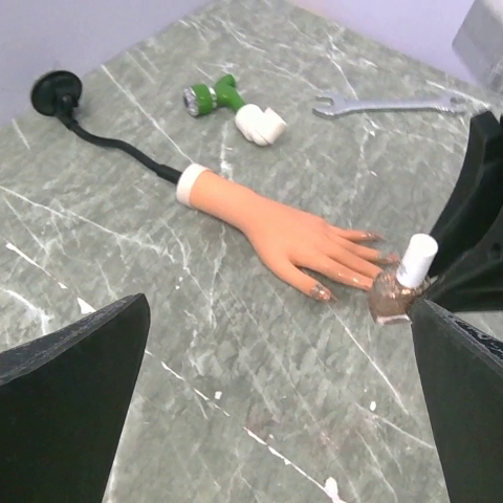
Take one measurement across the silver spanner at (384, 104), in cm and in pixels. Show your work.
True size ≈ 21.4 cm
Edge pixels: (325, 104), (468, 104)
Size in pixels = 468 - 325 = 143 px
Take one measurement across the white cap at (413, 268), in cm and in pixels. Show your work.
True size ≈ 3.4 cm
Edge pixels: (405, 287), (428, 235)
Size in pixels = √((428 - 405)² + (287 - 235)²) = 57 px
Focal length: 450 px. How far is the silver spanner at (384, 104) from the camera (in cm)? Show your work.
Distance from the camera = focal length × true size / size in pixels = 450 × 21.4 / 143 = 67.3 cm
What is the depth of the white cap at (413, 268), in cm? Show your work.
Distance from the camera = focal length × true size / size in pixels = 450 × 3.4 / 57 = 26.8 cm
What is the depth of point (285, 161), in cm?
57.7
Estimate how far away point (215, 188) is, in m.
0.492
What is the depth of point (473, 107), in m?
0.663
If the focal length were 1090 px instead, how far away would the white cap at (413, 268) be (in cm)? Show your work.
Distance from the camera = focal length × true size / size in pixels = 1090 × 3.4 / 57 = 65.0 cm
